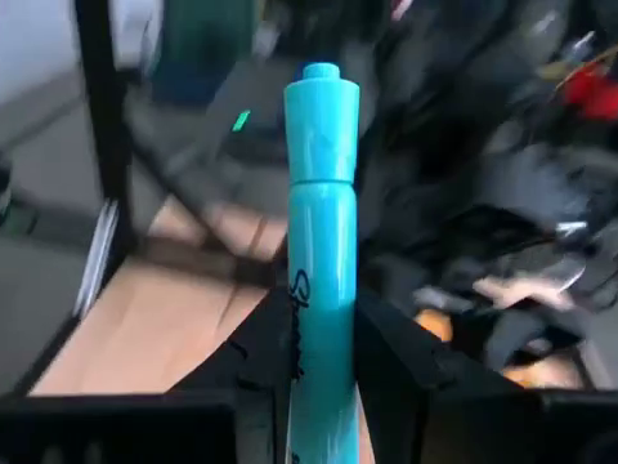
Looking through the camera, the barrel seen at (318, 295) is about 9.3 centimeters away.
The spot at pixel (540, 309) is at a depth of 23.7 centimeters.
The marker seen at (322, 182) sits 9.4 centimeters from the camera.
The spot at pixel (334, 187) sits 9.4 centimeters from the camera.
Seen from the camera, of the spot at pixel (43, 329) and the spot at pixel (531, 320) the further one is the spot at pixel (43, 329).
Depth comparison of the spot at pixel (50, 45) and the spot at pixel (129, 208): the farther is the spot at pixel (50, 45).
